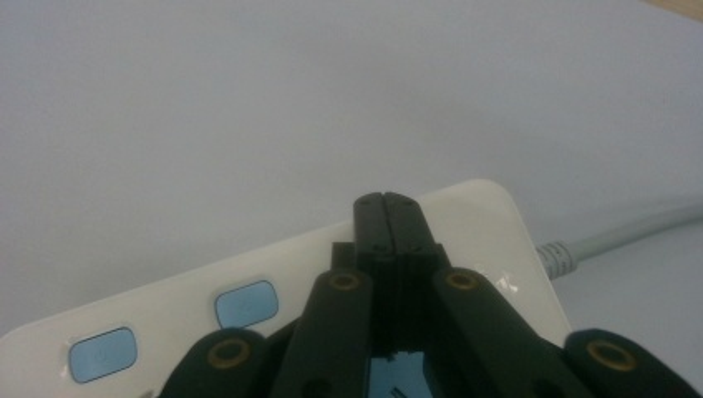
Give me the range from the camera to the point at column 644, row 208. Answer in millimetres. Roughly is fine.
158 millimetres
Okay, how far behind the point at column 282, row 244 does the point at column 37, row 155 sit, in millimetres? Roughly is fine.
33 millimetres
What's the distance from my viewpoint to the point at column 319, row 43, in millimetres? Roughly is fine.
169 millimetres
